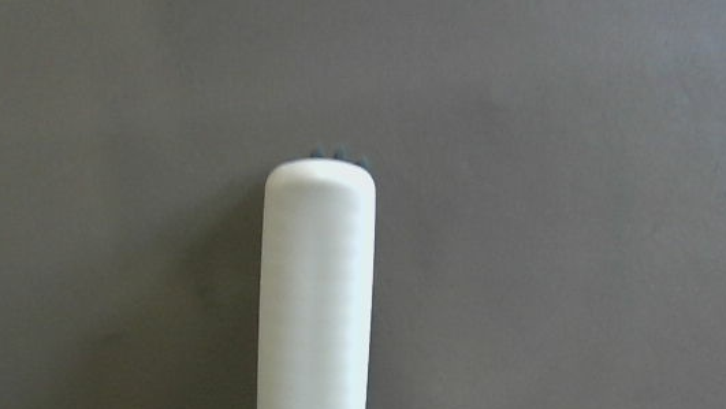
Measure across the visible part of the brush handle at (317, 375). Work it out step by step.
Actual span ≈ 4.1 cm
Edges: (259, 372), (365, 378)
Span in the image = √((365 − 259)² + (378 − 372)²) = 106 px
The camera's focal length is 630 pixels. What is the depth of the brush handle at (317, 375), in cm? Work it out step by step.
Distance = focal length × actual span ÷ span in the image = 630 × 4.1 ÷ 106 = 24.4 cm
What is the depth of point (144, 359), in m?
0.292
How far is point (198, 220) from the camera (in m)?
0.282
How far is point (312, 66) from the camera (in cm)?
27.0
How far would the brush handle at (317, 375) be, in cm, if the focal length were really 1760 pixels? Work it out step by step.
Distance = focal length × actual span ÷ span in the image = 1760 × 4.1 ÷ 106 = 68.1 cm
